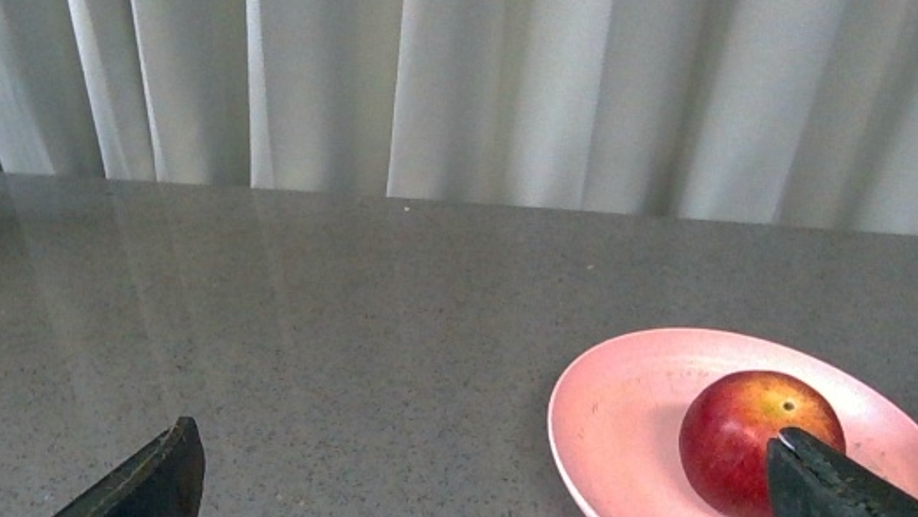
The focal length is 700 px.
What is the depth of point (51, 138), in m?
0.780
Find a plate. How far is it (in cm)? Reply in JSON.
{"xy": [619, 400], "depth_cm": 46.8}
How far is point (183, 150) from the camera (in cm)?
75.7
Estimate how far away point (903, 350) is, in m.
0.529
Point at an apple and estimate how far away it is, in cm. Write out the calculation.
Pixel: (728, 422)
Edge pixels: (699, 495), (808, 386)
Apparent size = √((808 − 699)² + (495 − 386)²) = 154 px
Physical size ≈ 8.2 cm
Distance from the camera = focal length × physical size / apparent size = 700 × 8.2 / 154 = 37.3 cm
